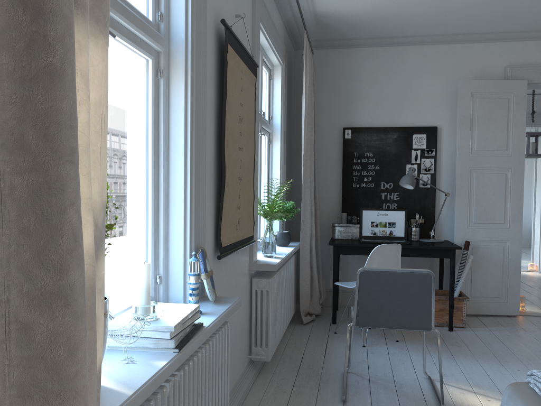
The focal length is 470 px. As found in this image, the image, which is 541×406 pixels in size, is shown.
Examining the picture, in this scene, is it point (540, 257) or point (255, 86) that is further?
point (540, 257)

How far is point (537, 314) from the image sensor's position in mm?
4781

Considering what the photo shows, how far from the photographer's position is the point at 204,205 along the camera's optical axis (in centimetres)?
203

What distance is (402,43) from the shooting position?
482 cm

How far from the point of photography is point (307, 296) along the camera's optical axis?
4.37 metres

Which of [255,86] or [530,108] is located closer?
[255,86]

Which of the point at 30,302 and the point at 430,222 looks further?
the point at 430,222

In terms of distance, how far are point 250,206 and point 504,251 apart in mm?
3076

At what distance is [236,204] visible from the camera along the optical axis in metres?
2.54

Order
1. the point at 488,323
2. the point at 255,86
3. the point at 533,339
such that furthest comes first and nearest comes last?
the point at 488,323 > the point at 533,339 > the point at 255,86

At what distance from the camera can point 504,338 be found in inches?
157

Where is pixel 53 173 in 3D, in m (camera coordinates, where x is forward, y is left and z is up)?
(0.60, 0.28, 0.05)

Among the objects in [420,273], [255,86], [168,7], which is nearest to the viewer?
[168,7]

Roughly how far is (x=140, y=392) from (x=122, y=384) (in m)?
0.06

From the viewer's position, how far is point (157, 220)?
1.85 m

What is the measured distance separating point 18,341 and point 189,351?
849 mm

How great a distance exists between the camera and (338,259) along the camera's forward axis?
4.84m

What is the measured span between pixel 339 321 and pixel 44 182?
3688 millimetres

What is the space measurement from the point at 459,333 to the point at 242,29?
10.3 ft

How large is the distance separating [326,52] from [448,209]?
2.09 meters

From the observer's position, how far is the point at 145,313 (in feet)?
4.48

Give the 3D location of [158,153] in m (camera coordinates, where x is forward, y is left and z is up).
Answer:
(1.84, 0.44, 0.23)

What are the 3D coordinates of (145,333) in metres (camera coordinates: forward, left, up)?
(1.34, 0.36, -0.35)
